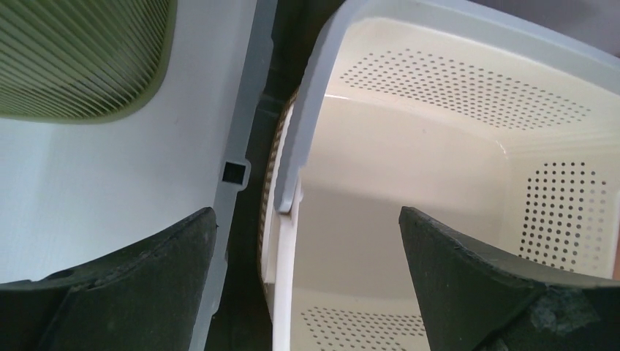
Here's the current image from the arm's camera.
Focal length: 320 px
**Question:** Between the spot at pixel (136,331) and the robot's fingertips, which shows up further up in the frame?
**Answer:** the robot's fingertips

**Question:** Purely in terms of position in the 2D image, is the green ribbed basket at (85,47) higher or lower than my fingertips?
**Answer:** higher

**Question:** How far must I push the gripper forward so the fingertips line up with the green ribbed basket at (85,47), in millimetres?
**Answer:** 124mm

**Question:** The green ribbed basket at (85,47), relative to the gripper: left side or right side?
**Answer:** left

